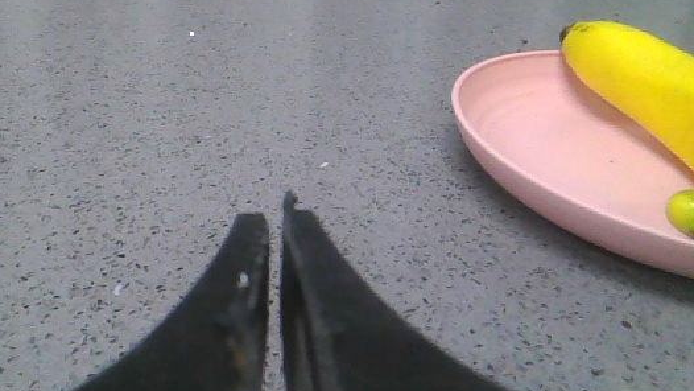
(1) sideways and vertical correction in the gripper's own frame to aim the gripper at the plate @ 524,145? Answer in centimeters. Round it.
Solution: 13 centimeters to the right / 6 centimeters down
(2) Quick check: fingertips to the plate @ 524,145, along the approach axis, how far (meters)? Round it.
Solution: about 0.20 meters
